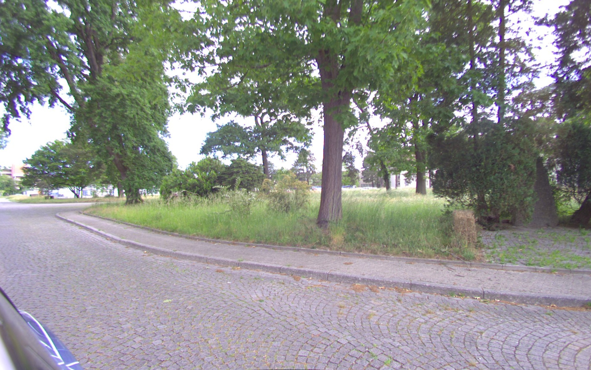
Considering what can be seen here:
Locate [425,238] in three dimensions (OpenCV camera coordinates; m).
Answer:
(2.98, 1.17, 6.81)

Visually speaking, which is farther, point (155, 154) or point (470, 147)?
point (155, 154)

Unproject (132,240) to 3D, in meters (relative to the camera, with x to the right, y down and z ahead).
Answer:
(-4.95, 1.70, 9.58)

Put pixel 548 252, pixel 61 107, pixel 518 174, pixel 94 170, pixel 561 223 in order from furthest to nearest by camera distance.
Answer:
pixel 94 170 > pixel 61 107 > pixel 561 223 > pixel 518 174 > pixel 548 252

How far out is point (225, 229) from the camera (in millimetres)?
9234

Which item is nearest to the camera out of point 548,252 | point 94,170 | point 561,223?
point 548,252

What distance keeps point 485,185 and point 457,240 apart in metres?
3.55

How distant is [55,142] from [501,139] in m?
69.9

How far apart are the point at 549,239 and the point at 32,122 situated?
38797mm

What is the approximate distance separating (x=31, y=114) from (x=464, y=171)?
1445 inches

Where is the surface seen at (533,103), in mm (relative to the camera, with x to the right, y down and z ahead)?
(8111, -2622, 10248)

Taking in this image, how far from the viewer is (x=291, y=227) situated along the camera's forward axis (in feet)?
28.4

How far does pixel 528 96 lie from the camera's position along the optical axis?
960 cm

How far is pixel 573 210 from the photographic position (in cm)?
1190

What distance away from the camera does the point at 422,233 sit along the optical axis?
25.8 feet

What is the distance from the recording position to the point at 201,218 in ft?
35.0

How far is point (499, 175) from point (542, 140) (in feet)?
11.1

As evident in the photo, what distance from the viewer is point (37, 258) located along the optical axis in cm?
702

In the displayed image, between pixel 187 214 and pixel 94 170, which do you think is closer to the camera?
pixel 187 214

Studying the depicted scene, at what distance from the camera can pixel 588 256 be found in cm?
577

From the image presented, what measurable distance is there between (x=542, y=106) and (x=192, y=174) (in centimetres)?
1966

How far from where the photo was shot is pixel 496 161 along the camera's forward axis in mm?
8968
